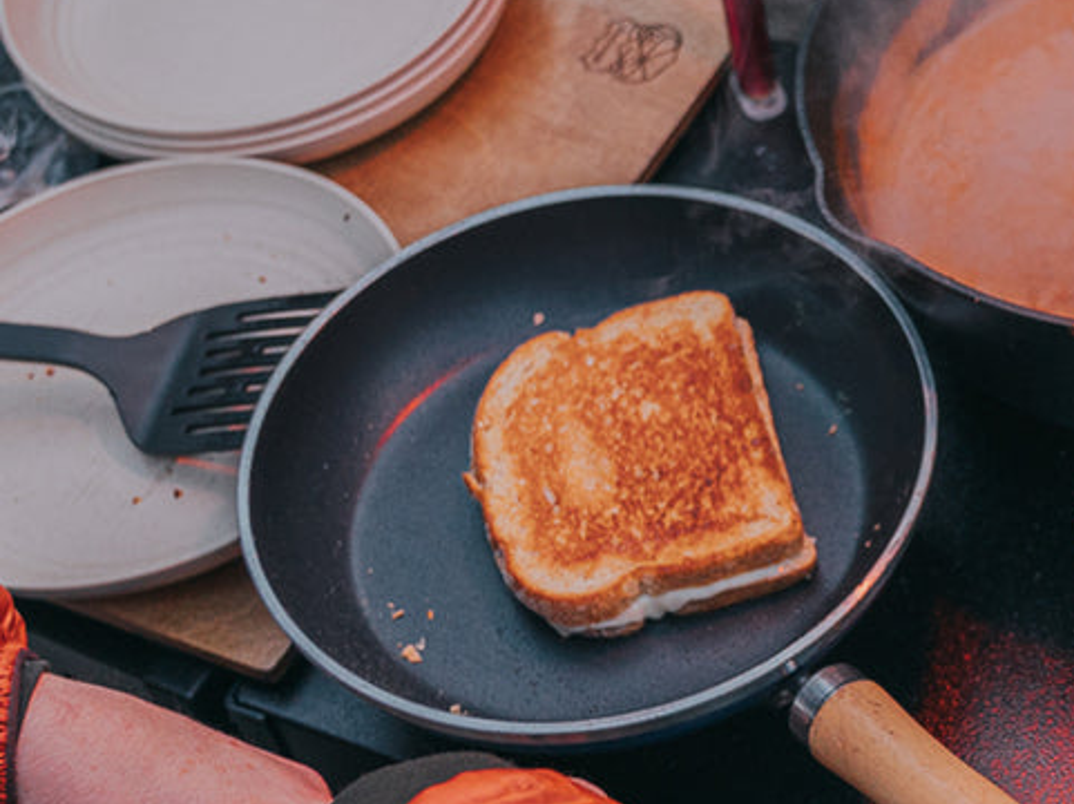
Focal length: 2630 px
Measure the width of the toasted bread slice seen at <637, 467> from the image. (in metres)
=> 0.108 m or so.
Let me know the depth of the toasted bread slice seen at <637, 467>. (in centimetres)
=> Somewhere near 90.1 cm.
